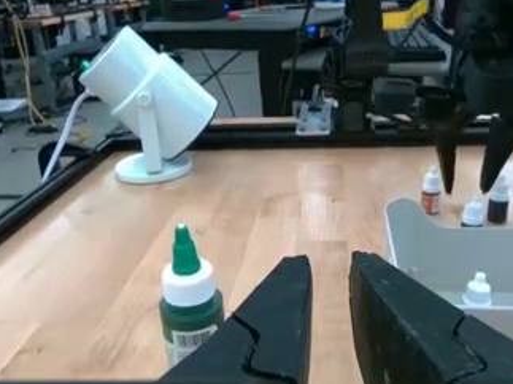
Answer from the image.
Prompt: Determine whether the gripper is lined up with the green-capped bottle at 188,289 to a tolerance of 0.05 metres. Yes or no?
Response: No

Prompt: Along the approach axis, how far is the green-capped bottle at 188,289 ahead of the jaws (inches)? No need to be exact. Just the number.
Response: 5

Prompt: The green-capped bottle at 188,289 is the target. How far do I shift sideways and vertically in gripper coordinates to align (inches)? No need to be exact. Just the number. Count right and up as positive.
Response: -2, -3

